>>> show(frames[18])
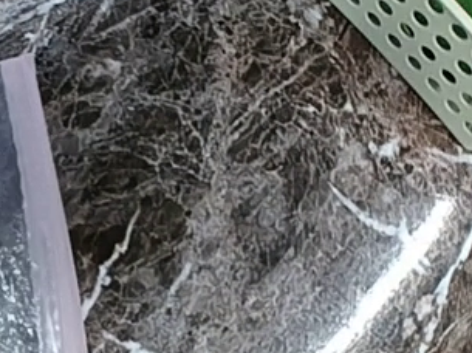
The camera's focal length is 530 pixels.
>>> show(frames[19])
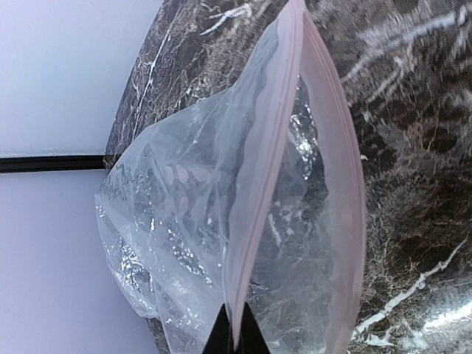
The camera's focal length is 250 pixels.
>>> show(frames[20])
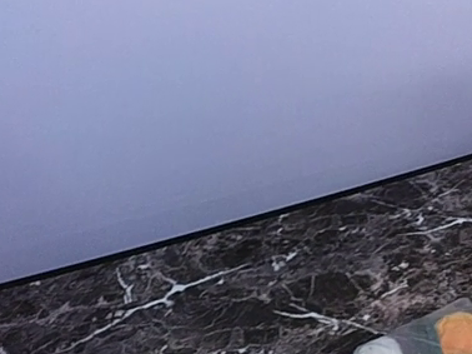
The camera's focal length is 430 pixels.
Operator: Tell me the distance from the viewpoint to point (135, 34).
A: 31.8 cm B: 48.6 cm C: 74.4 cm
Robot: B
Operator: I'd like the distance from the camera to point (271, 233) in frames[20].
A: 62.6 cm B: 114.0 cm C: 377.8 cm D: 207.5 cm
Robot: A
